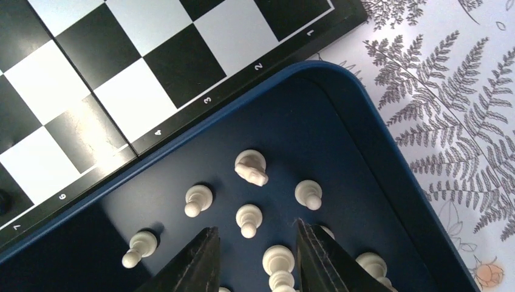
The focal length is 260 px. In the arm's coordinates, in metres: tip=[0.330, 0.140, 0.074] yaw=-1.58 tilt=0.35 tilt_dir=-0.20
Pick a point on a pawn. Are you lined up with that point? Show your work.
Pawn: at (247, 219)
Where the gripper would land: (258, 193)
Gap right in the picture ≈ -0.007 m
Gap up in the picture ≈ -0.012 m
Picture right, in the arm's axes = (cos(yaw), sin(yaw)) = (cos(-1.58), sin(-1.58)) = (-0.009, -1.000)
Picture up, in the arm's axes = (-sin(yaw), cos(yaw)) = (1.000, -0.009)
Move = gap right × picture right + gap up × picture up = -0.007 × (-0.009, -1.000) + (-0.012) × (1.000, -0.009) = (-0.012, 0.007) m
Target = tip + move = (0.330, 0.140) + (-0.012, 0.007) = (0.318, 0.147) m
Distance to move = √((-0.012)² + 0.007²) = 0.014 m
Lined up (within 0.02 m)? 0.014 < 0.02, so yes
